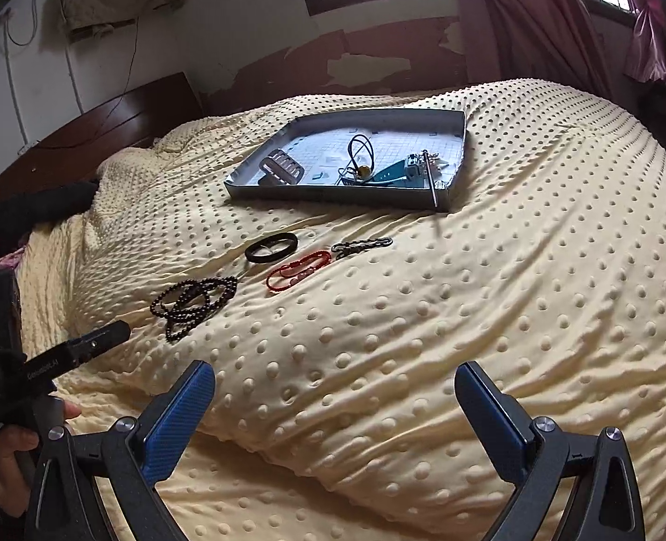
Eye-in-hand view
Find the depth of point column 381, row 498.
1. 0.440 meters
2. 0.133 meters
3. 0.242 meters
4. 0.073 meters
2
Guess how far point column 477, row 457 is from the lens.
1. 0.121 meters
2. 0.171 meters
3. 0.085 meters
1
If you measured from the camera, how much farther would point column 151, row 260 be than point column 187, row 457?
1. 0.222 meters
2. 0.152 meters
2
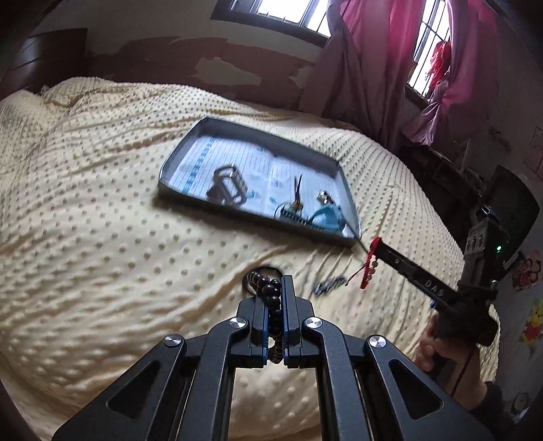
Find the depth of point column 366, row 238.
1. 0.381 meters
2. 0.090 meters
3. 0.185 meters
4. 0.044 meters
1
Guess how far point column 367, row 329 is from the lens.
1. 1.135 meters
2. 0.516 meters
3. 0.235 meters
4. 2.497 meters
3
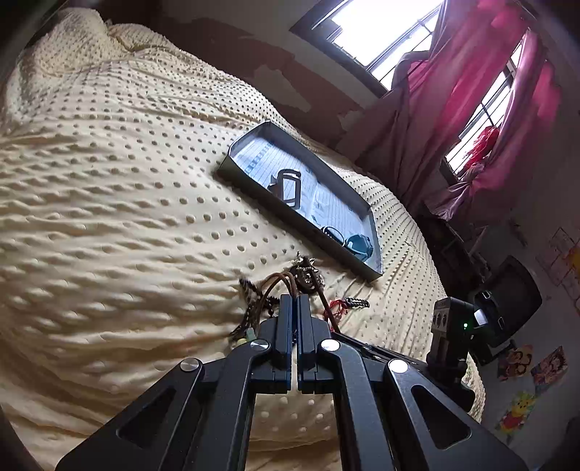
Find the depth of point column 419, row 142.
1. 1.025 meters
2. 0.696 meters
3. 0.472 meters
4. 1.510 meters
1
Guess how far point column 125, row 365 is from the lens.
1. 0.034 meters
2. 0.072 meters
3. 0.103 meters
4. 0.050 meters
3
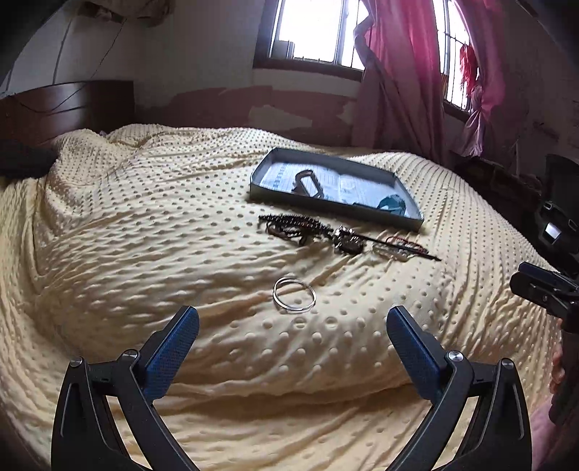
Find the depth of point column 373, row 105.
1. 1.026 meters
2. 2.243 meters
1
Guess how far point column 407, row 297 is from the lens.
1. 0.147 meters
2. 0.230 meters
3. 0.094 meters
2
